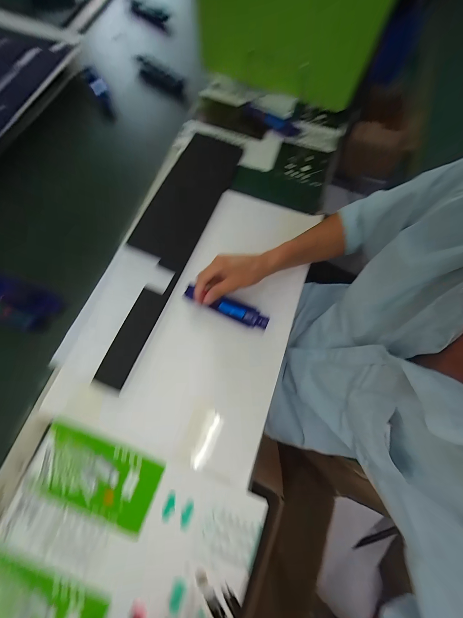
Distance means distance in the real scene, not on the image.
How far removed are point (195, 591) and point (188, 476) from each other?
0.462ft

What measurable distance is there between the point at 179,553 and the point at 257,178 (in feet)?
2.365

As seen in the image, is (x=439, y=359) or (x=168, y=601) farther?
(x=168, y=601)

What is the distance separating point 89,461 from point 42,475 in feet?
0.230

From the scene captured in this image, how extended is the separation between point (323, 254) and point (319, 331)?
6.17 inches

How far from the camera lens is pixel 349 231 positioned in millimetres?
392

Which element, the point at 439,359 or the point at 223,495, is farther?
the point at 223,495

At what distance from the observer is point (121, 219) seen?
59.4 cm

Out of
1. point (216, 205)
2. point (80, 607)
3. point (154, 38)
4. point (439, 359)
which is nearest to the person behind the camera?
point (439, 359)

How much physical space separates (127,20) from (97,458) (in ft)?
3.984

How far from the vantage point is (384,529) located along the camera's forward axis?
644 millimetres

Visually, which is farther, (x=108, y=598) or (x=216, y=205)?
(x=216, y=205)

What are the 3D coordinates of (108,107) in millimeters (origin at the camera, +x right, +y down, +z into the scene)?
(-340, -556, 621)

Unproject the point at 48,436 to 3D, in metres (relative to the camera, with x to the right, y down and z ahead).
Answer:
(-0.302, 0.211, 0.371)

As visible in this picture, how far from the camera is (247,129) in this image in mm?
585

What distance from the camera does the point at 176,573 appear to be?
12.89 inches

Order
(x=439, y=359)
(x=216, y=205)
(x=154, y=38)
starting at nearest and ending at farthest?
(x=439, y=359) → (x=216, y=205) → (x=154, y=38)

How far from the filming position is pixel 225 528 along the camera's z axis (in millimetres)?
339

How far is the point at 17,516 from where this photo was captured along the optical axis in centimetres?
33.6

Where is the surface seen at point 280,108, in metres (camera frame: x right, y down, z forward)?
(0.147, -0.598, 0.671)

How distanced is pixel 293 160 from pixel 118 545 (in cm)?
82.0

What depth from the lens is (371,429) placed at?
29.9 centimetres

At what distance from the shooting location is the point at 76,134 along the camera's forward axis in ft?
2.055
